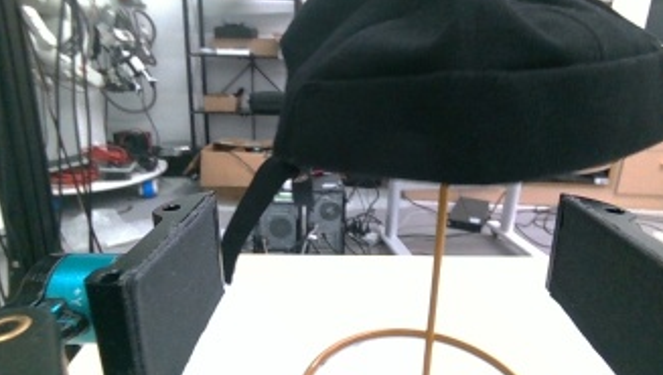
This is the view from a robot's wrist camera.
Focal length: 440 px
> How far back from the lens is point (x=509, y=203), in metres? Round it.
2.07 m or so.
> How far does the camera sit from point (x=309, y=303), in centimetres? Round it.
Somewhere near 40 cm.
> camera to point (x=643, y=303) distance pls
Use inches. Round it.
Roughly 3 in from the viewpoint.
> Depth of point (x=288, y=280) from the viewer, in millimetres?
Roughly 440 mm.
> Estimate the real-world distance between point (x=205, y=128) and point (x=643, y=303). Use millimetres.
approx 3270 mm
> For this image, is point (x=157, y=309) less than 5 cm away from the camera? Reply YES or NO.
NO
